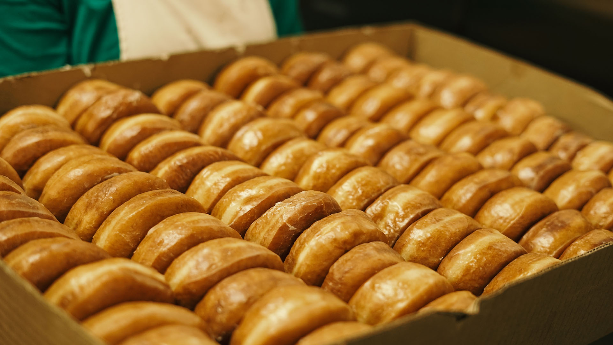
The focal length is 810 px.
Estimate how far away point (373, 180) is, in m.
0.728
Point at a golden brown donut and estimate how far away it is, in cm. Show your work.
Location: (107, 286)
Endpoints: (43, 295), (164, 281)
Span in the image = sqrt((164 - 43)^2 + (295 - 281)^2) = 122 px
True span: about 8.3 cm
Distance from the camera = focal length * true span / span in the image = 810 * 8.3 / 122 = 55.1 cm
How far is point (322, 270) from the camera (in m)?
0.631
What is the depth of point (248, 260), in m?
0.598
